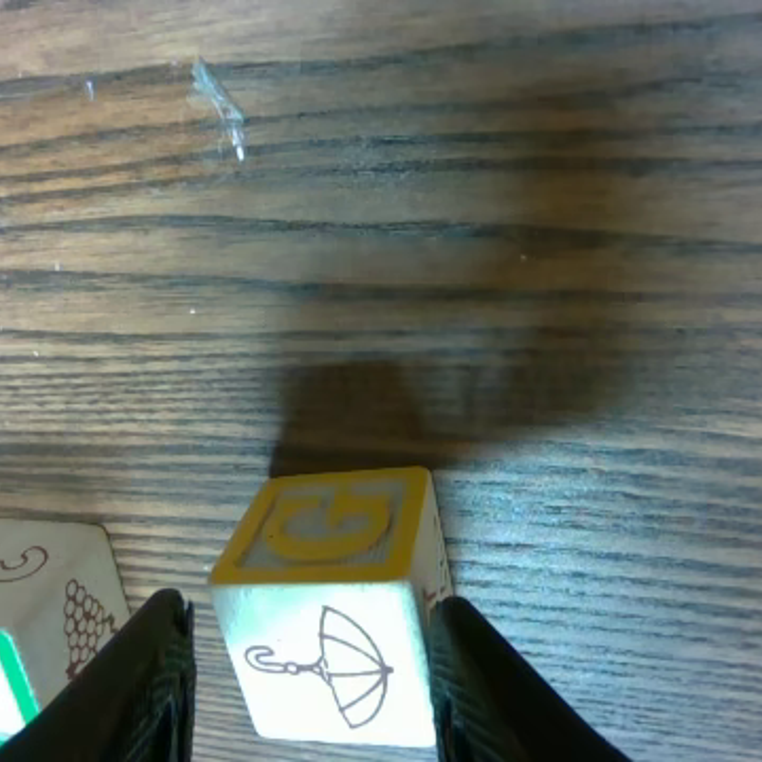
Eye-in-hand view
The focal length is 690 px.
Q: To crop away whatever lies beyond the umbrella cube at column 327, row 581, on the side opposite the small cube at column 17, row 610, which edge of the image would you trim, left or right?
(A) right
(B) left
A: (A) right
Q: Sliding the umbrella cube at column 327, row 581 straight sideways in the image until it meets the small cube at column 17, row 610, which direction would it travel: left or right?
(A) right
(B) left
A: (B) left
